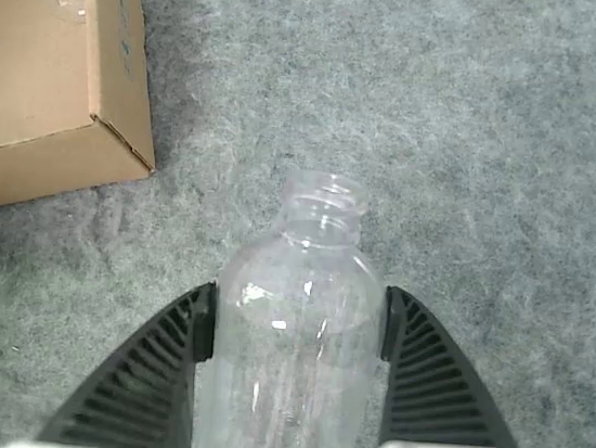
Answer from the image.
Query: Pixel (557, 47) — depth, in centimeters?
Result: 24.9 centimeters.
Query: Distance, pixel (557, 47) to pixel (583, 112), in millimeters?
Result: Best guess: 38 millimeters.
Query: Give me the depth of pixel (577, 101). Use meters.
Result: Approximately 0.238 meters.
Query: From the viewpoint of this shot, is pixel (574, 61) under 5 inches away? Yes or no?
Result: no
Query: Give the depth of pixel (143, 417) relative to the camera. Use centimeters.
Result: About 8.8 centimeters from the camera.
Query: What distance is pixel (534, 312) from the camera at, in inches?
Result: Roughly 8.1 inches.
